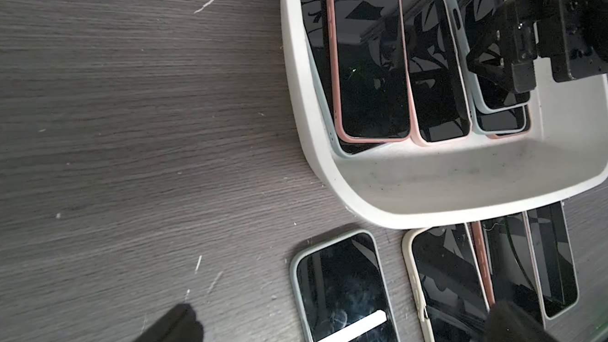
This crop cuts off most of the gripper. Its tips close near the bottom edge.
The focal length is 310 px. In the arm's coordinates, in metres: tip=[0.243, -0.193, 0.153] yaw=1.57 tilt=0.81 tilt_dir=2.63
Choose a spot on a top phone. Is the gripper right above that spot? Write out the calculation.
Top phone: pixel (364, 19)
Where the gripper would land: (246, 266)
Offset right in the picture ≈ 0.083 m
Offset up in the picture ≈ 0.188 m
Picture right, in the arm's axes = (cos(yaw), sin(yaw)) = (cos(1.57), sin(1.57)) = (0.001, 1.000)
Picture up, in the arm's axes = (-sin(yaw), cos(yaw)) = (-1.000, 0.001)
Move = offset right * picture right + offset up * picture up = 0.083 * (0.001, 1.000) + 0.188 * (-1.000, 0.001) = (-0.188, 0.083) m
Goal = tip + move = (0.243, -0.193) + (-0.188, 0.083) = (0.055, -0.110) m
Length of the move = sqrt((-0.188)^2 + 0.083^2) = 0.206 m
Lined up (within 0.02 m)? 0.206 >= 0.02, so no
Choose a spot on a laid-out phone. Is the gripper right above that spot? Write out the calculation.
Laid-out phone: pixel (352, 340)
Where the gripper would land: (246, 266)
Offset right in the picture ≈ 0.082 m
Offset up in the picture ≈ -0.055 m
Picture right, in the arm's axes = (cos(yaw), sin(yaw)) = (cos(1.57), sin(1.57)) = (0.001, 1.000)
Picture up, in the arm's axes = (-sin(yaw), cos(yaw)) = (-1.000, 0.001)
Move = offset right * picture right + offset up * picture up = 0.082 * (0.001, 1.000) + (-0.055) * (-1.000, 0.001) = (0.055, 0.082) m
Goal = tip + move = (0.243, -0.193) + (0.055, 0.082) = (0.298, -0.111) m
Length of the move = sqrt(0.055^2 + 0.082^2) = 0.099 m
Lined up (within 0.02 m)? 0.099 >= 0.02, so no
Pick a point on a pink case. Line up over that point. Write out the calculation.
Pink case: pixel (346, 137)
Where the gripper would land: (246, 266)
Offset right in the picture ≈ 0.068 m
Offset up in the picture ≈ 0.089 m
Picture right, in the arm's axes = (cos(yaw), sin(yaw)) = (cos(1.57), sin(1.57)) = (0.001, 1.000)
Picture up, in the arm's axes = (-sin(yaw), cos(yaw)) = (-1.000, 0.001)
Move = offset right * picture right + offset up * picture up = 0.068 * (0.001, 1.000) + 0.089 * (-1.000, 0.001) = (-0.089, 0.068) m
Goal = tip + move = (0.243, -0.193) + (-0.089, 0.068) = (0.154, -0.125) m
Length of the move = sqrt((-0.089)^2 + 0.068^2) = 0.112 m
Lined up to begin with (within 0.02 m)? 0.112 >= 0.02, so no
